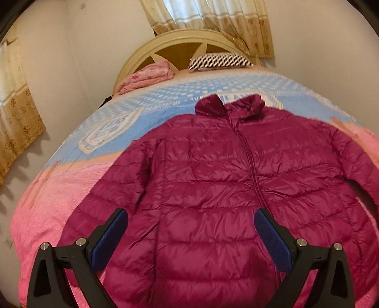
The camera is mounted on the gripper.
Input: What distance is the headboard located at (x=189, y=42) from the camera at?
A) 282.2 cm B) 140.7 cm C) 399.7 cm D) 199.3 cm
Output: B
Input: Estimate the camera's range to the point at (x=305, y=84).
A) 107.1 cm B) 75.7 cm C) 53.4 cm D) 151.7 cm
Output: D
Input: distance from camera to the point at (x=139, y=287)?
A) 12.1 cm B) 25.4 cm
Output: A
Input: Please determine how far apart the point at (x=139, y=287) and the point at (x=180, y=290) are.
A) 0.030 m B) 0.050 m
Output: B
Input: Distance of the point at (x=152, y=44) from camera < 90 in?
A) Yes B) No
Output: A
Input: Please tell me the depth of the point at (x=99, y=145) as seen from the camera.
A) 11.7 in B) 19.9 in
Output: B
